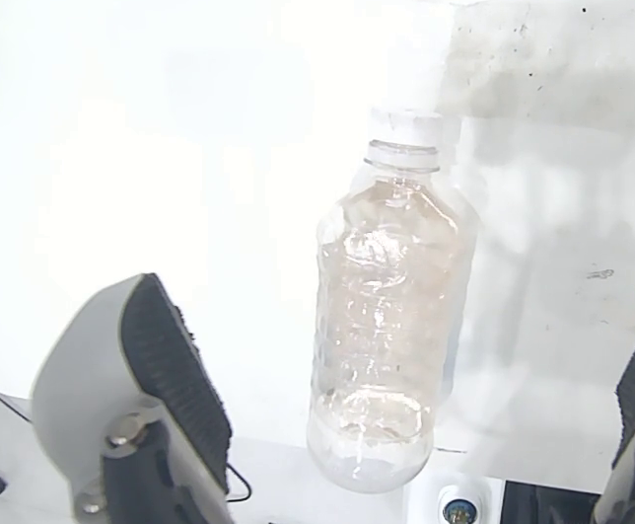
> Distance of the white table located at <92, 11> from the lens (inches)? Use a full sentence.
The white table located at <92, 11> appears at a camera distance of 9.7 inches.
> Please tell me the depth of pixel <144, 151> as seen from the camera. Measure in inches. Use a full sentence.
Along the camera's viewing axis, pixel <144, 151> is 10.4 inches out.
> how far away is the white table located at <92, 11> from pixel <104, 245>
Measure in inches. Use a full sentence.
The white table located at <92, 11> lies at a distance from pixel <104, 245> of about 4.8 inches.
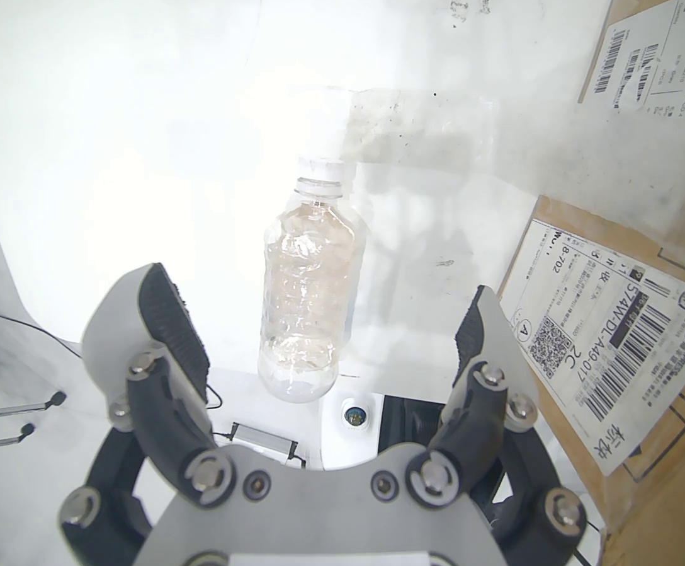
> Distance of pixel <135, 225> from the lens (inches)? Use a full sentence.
Pixel <135, 225> appears at a camera distance of 9.6 inches.
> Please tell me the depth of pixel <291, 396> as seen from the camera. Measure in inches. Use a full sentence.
Along the camera's viewing axis, pixel <291, 396> is 9.0 inches out.
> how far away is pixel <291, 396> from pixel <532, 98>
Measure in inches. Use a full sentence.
Pixel <291, 396> lies at a distance from pixel <532, 98> of about 10.3 inches.
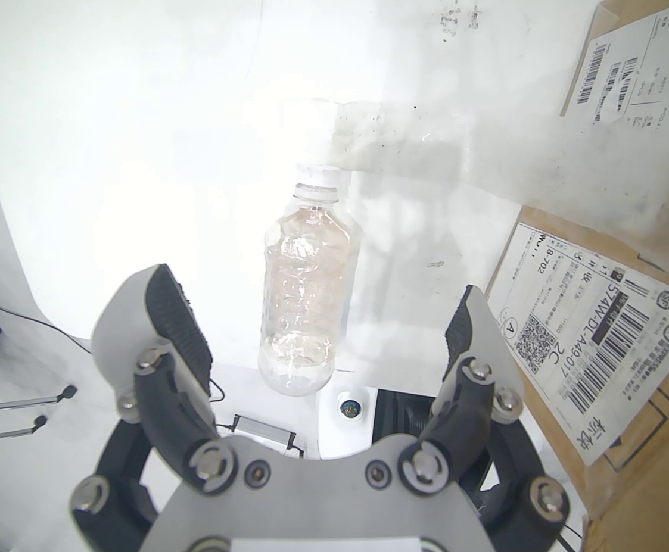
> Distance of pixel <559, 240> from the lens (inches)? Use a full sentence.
Pixel <559, 240> appears at a camera distance of 6.8 inches.
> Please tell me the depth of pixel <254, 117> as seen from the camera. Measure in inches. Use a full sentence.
Along the camera's viewing axis, pixel <254, 117> is 8.0 inches out.
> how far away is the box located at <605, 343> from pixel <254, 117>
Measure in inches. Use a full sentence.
The box located at <605, 343> lies at a distance from pixel <254, 117> of about 9.8 inches.
